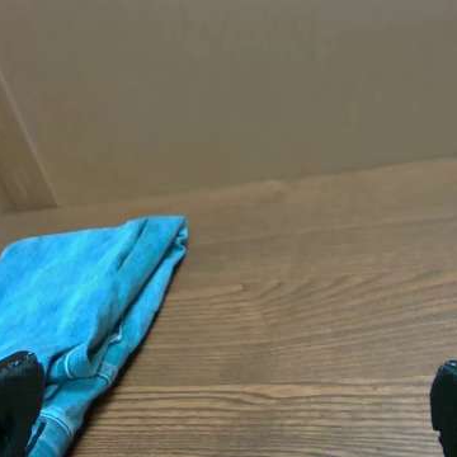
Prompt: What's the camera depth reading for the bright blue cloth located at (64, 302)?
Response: Approximately 14.8 inches

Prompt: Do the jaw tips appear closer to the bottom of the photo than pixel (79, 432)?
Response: No

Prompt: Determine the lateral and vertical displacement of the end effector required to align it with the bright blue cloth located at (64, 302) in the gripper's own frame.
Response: Left by 6.4 inches; down by 6.0 inches

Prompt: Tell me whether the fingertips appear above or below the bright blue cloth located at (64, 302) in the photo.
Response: Below

